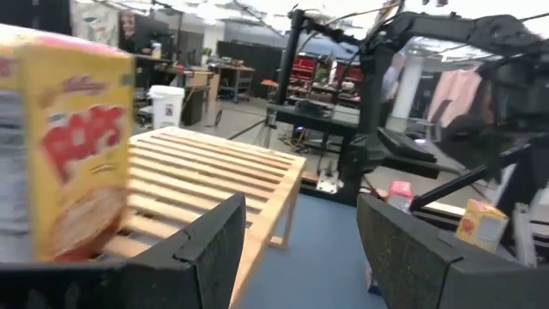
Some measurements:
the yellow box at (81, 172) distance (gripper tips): 12.5 centimeters
